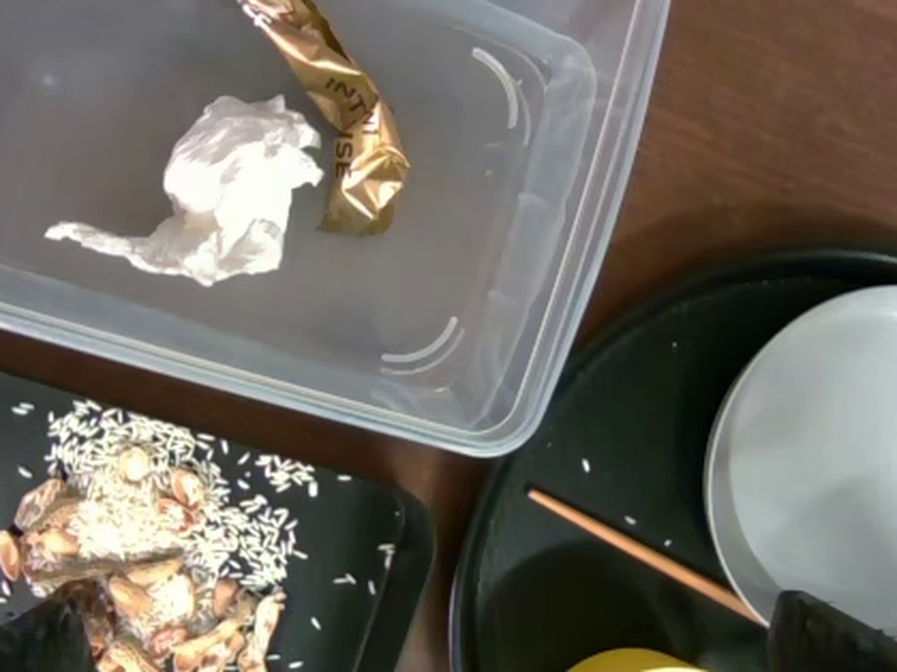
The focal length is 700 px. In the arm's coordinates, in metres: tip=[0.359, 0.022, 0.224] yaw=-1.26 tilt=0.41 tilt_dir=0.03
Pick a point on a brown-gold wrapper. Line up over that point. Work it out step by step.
Brown-gold wrapper: at (373, 161)
Going straight down, the gripper lands at: (371, 427)
Gap right in the image ≈ -0.001 m
Gap up in the image ≈ 0.115 m
Image right, in the arm's axes = (cos(yaw), sin(yaw)) = (cos(-1.26), sin(-1.26)) = (0.306, -0.952)
Image up, in the arm's axes = (-sin(yaw), cos(yaw)) = (0.952, 0.306)
Move = gap right × image right + gap up × image up = -0.001 × (0.306, -0.952) + 0.115 × (0.952, 0.306) = (0.109, 0.036) m
Goal = tip + move = (0.359, 0.022) + (0.109, 0.036) = (0.468, 0.058) m
Distance to move = √(0.109² + 0.036²) = 0.115 m
Lined up before moving (within 0.02 m)? 0.115 ≥ 0.02, so no
